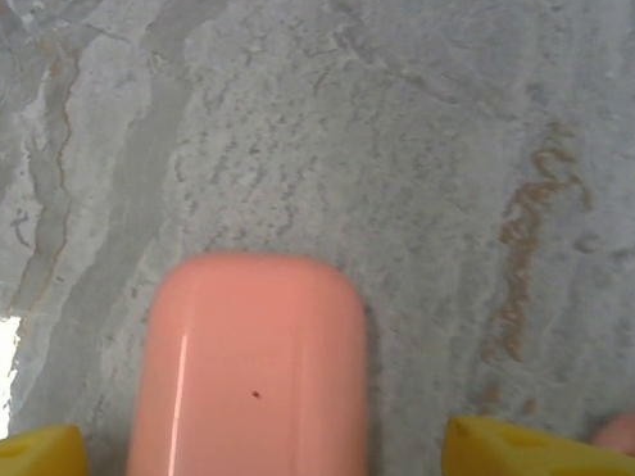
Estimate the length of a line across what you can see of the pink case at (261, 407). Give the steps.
Actual size ≈ 4.4 cm
Endpoints: (137, 407), (366, 407)
Size in pixels = 366 - 137 = 229 px
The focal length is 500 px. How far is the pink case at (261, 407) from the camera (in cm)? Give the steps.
Depth = focal length * actual size / size in pixels = 500 * 4.4 / 229 = 9.6 cm
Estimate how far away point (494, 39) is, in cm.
15.2
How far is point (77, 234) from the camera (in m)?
0.120
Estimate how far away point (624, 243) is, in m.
0.131
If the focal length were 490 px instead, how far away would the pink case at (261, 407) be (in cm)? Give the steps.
Depth = focal length * actual size / size in pixels = 490 * 4.4 / 229 = 9.4 cm
